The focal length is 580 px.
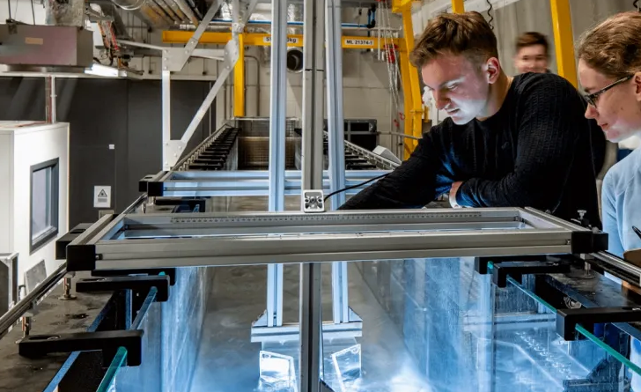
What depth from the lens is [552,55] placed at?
3.48 metres

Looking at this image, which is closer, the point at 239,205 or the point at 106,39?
the point at 239,205

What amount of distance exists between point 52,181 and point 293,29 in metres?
2.91

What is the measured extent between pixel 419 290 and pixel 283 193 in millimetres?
667

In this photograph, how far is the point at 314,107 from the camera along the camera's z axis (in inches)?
52.6

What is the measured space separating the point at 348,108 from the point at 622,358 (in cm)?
700

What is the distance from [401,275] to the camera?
2492 millimetres

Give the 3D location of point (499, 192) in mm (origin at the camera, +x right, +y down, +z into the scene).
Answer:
(384, -8, 1239)

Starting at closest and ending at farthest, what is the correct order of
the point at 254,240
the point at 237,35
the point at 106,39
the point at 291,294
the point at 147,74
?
1. the point at 254,240
2. the point at 291,294
3. the point at 237,35
4. the point at 106,39
5. the point at 147,74

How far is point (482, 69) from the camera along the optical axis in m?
1.24

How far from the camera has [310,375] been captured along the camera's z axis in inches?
39.7

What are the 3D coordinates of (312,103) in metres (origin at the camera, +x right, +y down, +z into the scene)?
(-0.02, -0.21, 1.33)

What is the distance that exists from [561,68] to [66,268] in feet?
6.98

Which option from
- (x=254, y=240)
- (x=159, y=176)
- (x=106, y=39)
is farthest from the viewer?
(x=106, y=39)

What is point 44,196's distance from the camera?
475cm

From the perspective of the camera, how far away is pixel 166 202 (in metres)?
1.77

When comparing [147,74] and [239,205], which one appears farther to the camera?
[147,74]

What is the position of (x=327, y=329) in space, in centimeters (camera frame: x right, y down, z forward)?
(3, 47, 207)

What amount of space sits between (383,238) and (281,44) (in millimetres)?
1091

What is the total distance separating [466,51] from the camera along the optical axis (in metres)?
1.21

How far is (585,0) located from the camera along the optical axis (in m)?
2.97

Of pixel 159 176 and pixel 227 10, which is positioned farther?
pixel 227 10

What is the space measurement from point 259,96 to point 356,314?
18.1 feet
